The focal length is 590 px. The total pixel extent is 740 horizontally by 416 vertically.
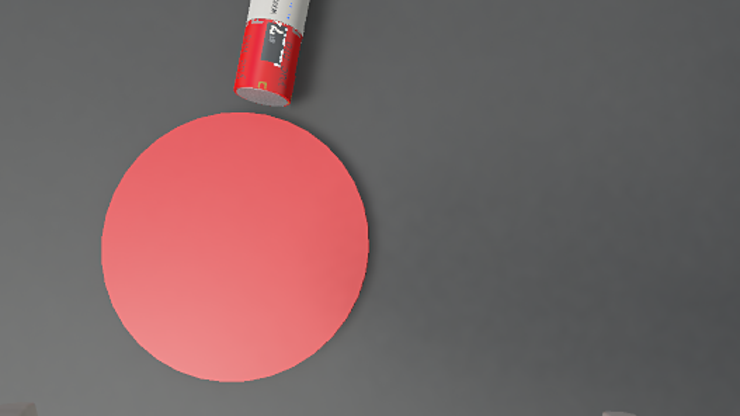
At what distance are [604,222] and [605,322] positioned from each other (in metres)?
0.036

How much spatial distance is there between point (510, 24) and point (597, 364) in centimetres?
13.2

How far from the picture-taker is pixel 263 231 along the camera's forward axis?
21.8cm

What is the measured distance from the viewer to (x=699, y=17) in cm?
22.3

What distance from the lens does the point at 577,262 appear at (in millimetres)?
214

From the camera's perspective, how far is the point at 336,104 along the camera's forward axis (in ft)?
0.744

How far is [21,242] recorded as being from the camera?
0.744ft

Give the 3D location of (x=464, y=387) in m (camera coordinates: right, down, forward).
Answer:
(0.034, 0.065, 0.210)

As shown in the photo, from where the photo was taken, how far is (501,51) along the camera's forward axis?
22.6 centimetres

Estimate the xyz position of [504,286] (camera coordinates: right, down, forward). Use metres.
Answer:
(0.050, 0.029, 0.214)

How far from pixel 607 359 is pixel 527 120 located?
0.092m

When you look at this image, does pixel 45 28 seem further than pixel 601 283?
Yes

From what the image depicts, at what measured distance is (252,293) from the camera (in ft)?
0.706

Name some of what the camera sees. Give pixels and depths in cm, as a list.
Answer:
- coaster (235, 246): 21.8 cm
- battery (274, 35): 21.0 cm

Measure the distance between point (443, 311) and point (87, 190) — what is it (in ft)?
0.470

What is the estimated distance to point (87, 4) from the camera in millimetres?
238
